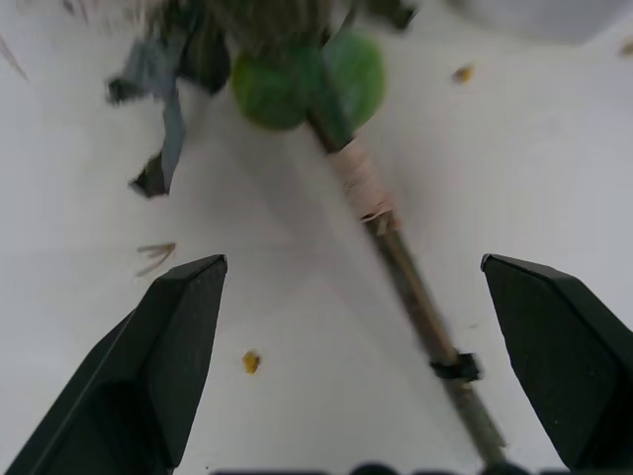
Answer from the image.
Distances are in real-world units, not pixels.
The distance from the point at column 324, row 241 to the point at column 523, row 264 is 7.2 centimetres.
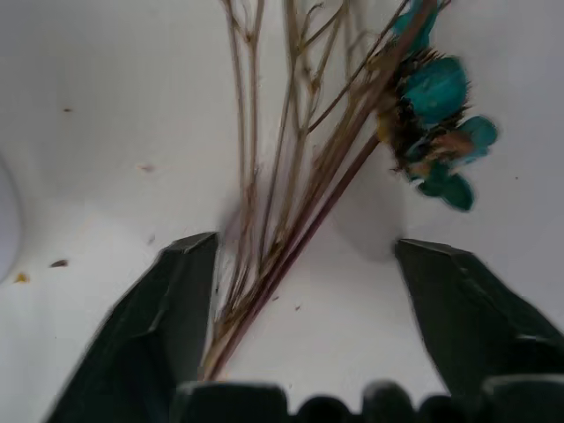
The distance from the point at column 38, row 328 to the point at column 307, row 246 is 9.8 centimetres.
